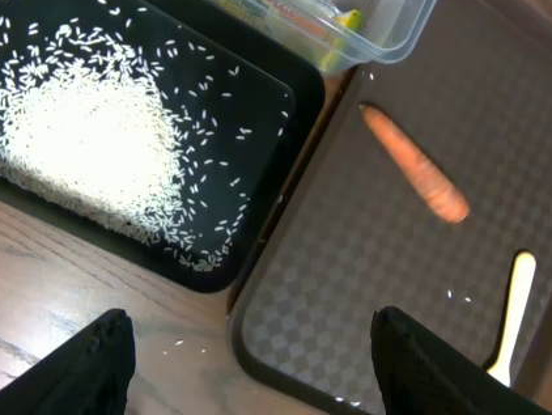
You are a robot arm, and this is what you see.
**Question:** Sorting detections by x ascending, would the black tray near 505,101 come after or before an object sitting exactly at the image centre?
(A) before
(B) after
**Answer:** (B) after

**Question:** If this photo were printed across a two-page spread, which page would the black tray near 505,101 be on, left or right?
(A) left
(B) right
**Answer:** (B) right

